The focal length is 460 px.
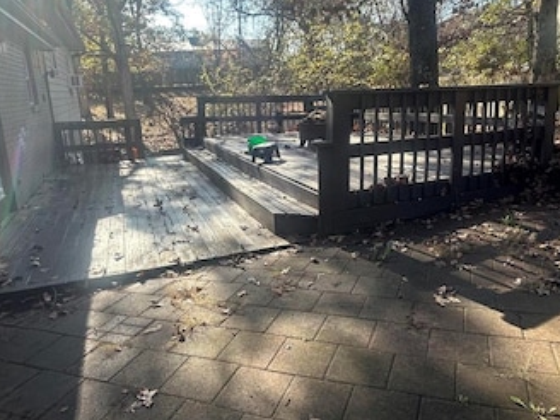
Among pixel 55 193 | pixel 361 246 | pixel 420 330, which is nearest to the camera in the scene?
pixel 420 330

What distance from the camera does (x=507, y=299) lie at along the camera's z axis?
3.04 m

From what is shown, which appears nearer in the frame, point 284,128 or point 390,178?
point 390,178

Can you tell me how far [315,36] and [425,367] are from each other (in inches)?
580

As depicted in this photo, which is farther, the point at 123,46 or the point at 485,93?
the point at 123,46

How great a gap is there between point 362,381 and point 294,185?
3.07 meters

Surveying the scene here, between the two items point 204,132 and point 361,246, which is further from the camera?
point 204,132

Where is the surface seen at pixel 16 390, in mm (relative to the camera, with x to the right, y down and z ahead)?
(-1399, 959, 2511)

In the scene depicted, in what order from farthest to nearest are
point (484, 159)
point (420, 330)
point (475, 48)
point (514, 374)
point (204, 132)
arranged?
point (475, 48) > point (204, 132) > point (484, 159) > point (420, 330) > point (514, 374)

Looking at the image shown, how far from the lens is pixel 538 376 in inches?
87.7

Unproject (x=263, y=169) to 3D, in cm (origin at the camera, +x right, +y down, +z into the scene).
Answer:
(-20, -55, 619)

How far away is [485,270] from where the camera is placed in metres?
3.51

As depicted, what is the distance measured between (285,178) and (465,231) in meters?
2.11

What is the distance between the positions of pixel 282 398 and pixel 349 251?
2.09 m

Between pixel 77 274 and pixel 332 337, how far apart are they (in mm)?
2275

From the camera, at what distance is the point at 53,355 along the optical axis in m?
2.81

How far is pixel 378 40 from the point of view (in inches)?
551

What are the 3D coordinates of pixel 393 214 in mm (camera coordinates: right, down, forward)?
(1203, 42, 4742)

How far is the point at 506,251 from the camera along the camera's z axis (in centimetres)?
385

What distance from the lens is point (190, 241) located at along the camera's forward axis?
4.60 metres

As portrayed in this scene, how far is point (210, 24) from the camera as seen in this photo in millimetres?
22719

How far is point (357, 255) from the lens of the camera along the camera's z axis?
4.06 m

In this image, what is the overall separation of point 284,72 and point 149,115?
747cm
